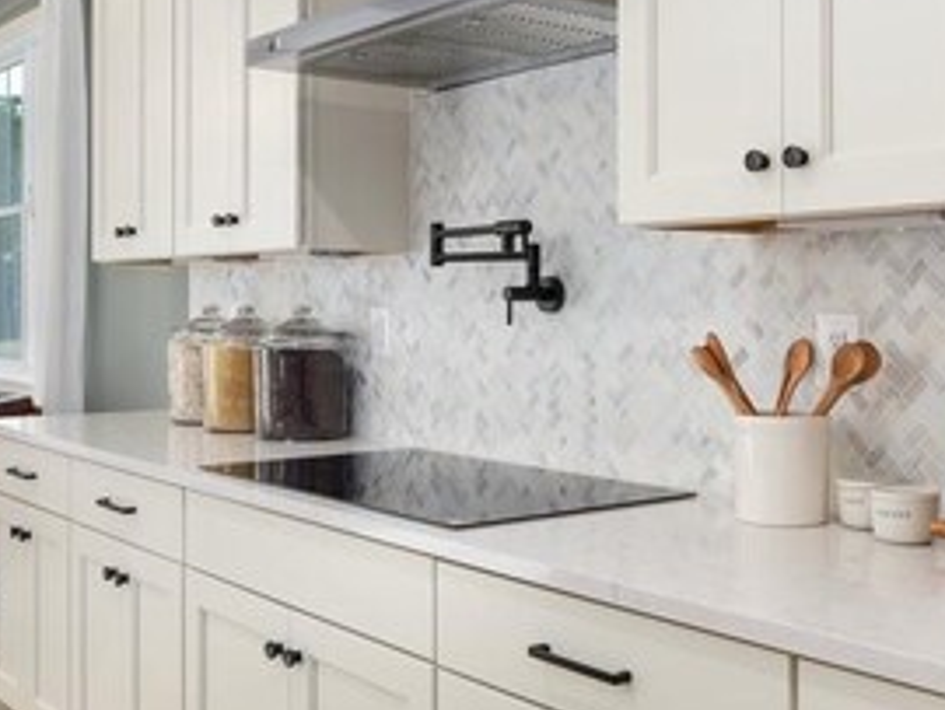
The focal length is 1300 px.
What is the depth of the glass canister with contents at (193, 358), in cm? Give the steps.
Opposite edges: (204, 306), (178, 424)
Physical size across the view: about 33.3 cm
Apparent size = sqrt((204 - 178)^2 + (424 - 306)^2) = 121 px
Distance from the camera = focal length * physical size / apparent size = 1300 * 33.3 / 121 = 357.8 cm
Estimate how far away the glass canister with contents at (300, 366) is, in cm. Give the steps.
Opposite edges: (306, 306), (306, 443)
Physical size across the view: about 33.2 cm
Apparent size = 443 - 306 = 137 px
Distance from the camera = focal length * physical size / apparent size = 1300 * 33.2 / 137 = 315.0 cm
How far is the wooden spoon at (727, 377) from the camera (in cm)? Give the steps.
Opposite edges: (701, 341), (749, 416)
Physical size across the view: about 14.1 cm
Apparent size = sqrt((749 - 701)^2 + (416 - 341)^2) = 89 px
Distance from the camera = focal length * physical size / apparent size = 1300 * 14.1 / 89 = 206.0 cm
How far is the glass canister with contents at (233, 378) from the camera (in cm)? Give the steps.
Opposite edges: (238, 307), (227, 434)
Physical size across the view: about 32.6 cm
Apparent size = sqrt((238 - 227)^2 + (434 - 307)^2) = 127 px
Distance from the camera = focal length * physical size / apparent size = 1300 * 32.6 / 127 = 333.7 cm
